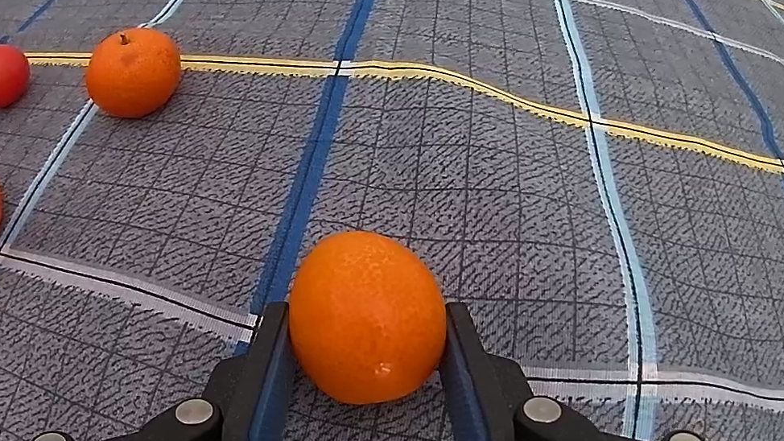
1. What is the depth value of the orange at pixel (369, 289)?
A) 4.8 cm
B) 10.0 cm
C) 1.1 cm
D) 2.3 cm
B
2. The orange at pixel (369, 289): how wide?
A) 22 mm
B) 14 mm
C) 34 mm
C
